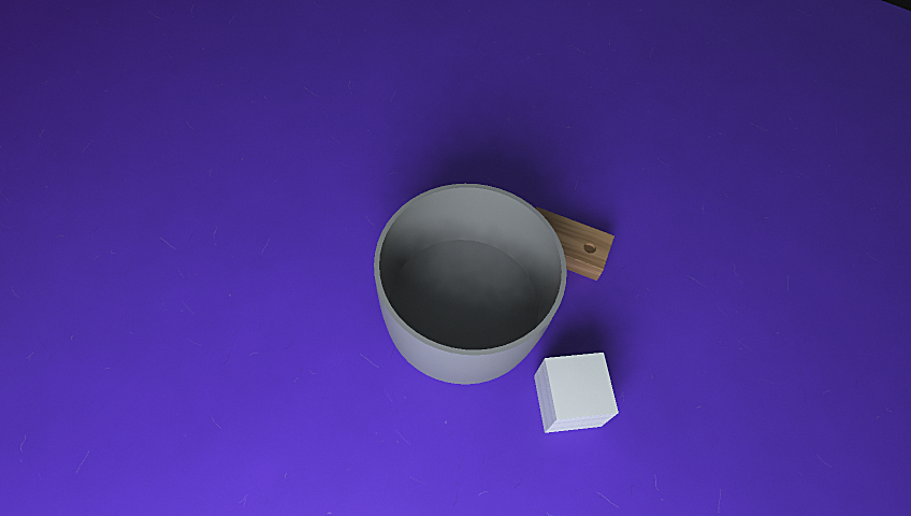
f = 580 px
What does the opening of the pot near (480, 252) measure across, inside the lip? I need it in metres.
0.11
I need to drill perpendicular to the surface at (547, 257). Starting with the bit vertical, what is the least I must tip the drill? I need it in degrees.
89
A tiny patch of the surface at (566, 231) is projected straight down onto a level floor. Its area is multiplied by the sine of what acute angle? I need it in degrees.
90
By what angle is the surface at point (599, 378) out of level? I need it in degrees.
0
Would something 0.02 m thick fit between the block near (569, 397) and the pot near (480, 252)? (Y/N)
N
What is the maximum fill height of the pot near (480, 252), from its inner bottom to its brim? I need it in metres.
0.06
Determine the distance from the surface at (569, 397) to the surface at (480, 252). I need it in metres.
0.13
